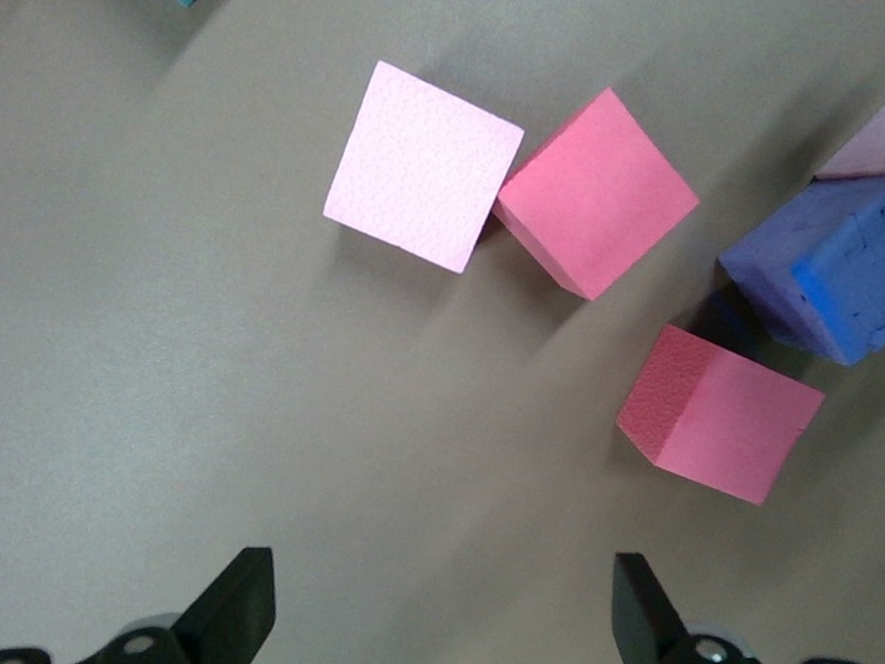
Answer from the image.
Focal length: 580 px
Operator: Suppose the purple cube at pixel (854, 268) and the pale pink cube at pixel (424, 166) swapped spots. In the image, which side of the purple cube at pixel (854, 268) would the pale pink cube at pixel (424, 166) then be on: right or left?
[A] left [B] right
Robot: B
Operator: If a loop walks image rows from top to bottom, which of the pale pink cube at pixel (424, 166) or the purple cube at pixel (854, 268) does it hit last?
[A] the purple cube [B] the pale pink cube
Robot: A
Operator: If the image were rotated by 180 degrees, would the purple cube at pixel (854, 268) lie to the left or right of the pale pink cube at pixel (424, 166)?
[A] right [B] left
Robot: B
